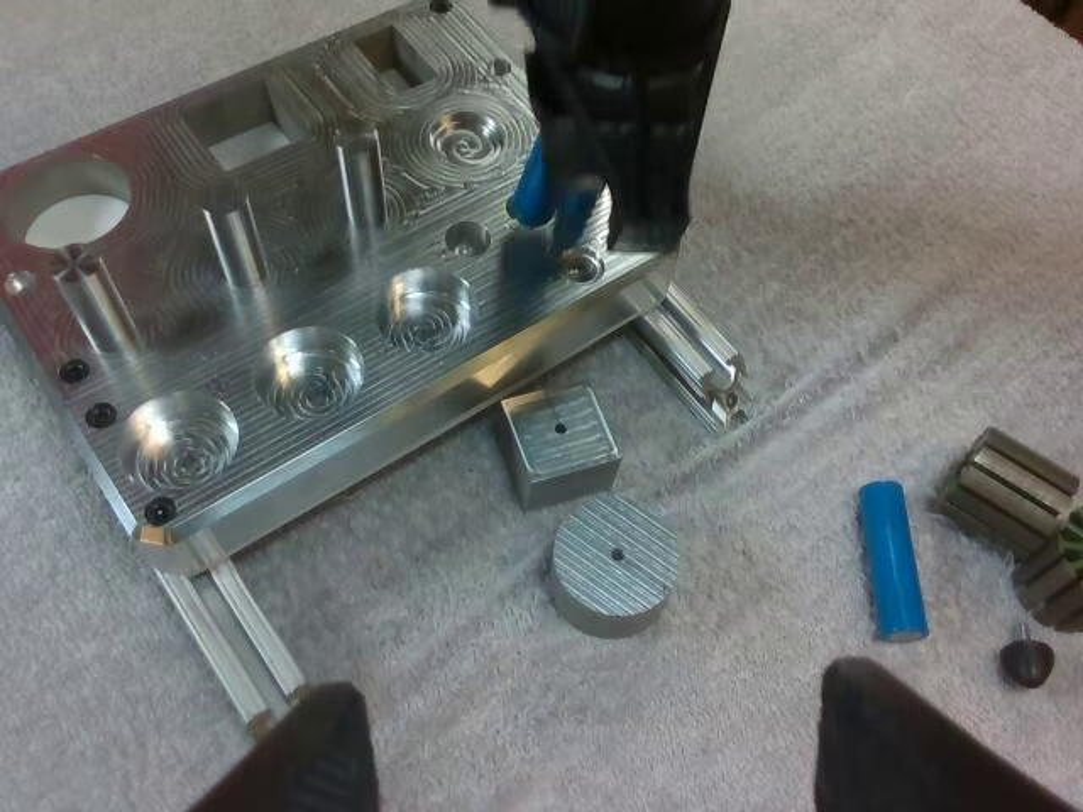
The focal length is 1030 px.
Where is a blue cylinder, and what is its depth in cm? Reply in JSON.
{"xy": [882, 499], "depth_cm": 43.0}
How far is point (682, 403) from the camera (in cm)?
46.3
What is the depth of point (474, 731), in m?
0.39
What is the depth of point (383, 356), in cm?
39.5
